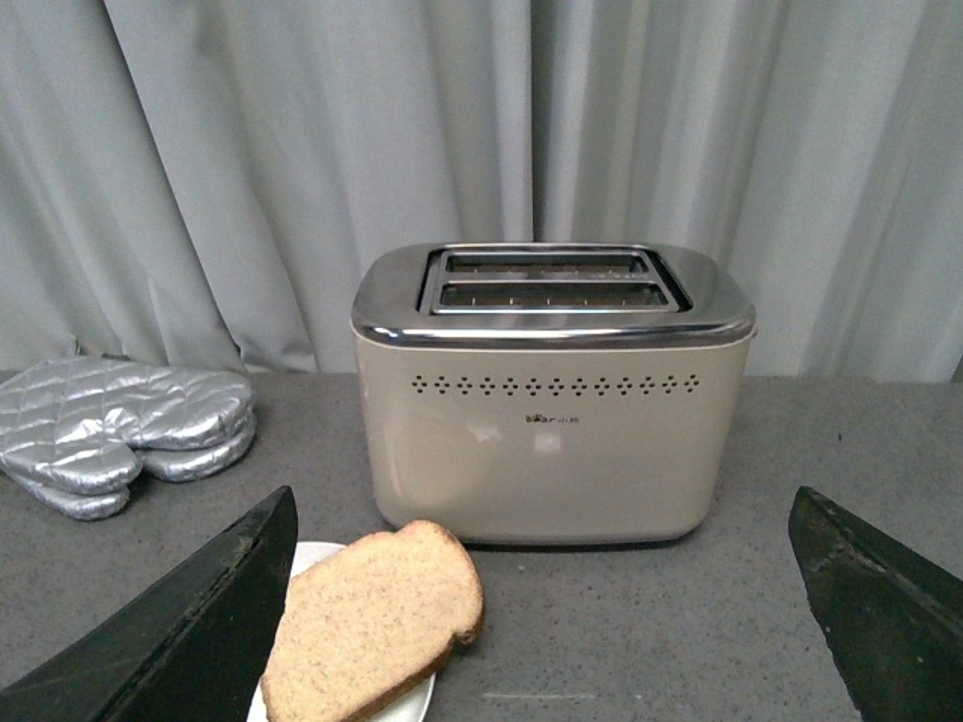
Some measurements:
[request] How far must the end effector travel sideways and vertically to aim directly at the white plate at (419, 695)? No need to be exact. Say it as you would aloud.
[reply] Four centimetres to the left, then twenty-five centimetres down.
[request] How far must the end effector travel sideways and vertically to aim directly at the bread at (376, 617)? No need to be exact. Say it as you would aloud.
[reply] Seven centimetres to the left, then twenty-four centimetres down.
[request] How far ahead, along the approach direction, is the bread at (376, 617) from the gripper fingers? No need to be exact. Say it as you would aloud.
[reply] Sixteen centimetres.
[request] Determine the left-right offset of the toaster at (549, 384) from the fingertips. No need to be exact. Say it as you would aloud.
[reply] Three centimetres to the right.
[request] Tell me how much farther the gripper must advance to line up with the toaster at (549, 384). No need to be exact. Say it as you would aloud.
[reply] Twenty-two centimetres.
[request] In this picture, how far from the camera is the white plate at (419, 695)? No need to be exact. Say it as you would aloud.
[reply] Thirty-three centimetres.
